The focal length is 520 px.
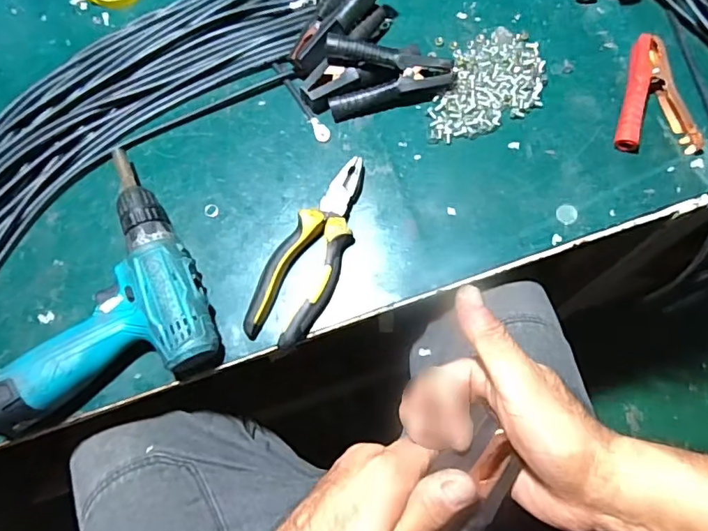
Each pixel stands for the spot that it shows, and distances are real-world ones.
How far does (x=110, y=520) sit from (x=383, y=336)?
65.0 centimetres

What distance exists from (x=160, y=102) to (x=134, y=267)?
217 millimetres

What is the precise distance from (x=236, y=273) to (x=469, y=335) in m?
0.29

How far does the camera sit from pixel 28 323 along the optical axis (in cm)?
52.9

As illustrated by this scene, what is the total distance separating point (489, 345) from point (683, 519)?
4.90 inches

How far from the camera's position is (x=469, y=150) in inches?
21.43

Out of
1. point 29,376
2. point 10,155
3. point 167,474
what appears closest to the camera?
point 29,376

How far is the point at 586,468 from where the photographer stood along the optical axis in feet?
0.92

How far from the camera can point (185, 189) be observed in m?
0.56

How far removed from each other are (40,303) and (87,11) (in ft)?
1.20

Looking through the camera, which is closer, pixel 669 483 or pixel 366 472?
pixel 669 483

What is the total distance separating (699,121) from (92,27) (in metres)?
0.71

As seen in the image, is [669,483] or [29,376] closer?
[669,483]

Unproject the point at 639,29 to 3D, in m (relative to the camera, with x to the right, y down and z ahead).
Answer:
(0.334, -0.277, 0.572)

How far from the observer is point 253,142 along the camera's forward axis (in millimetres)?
569

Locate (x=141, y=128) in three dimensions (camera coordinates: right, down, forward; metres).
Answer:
(-0.239, -0.157, 0.588)

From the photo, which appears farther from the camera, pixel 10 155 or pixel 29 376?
pixel 10 155

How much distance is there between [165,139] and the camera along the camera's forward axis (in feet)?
1.91

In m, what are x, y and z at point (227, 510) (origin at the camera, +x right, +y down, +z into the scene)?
(-0.110, 0.213, 0.485)

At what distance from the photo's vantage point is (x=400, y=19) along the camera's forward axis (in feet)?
1.96

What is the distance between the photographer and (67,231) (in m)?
0.56

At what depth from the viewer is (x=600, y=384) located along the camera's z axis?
1.15m

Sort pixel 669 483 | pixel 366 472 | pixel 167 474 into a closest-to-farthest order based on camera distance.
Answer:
1. pixel 669 483
2. pixel 366 472
3. pixel 167 474
